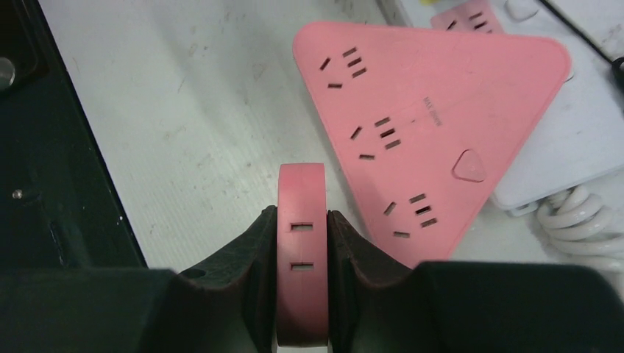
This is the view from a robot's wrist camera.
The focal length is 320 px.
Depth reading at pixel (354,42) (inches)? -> 6.6 inches.
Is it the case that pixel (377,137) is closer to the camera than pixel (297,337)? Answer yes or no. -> No.
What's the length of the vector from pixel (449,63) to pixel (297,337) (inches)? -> 5.5 inches.
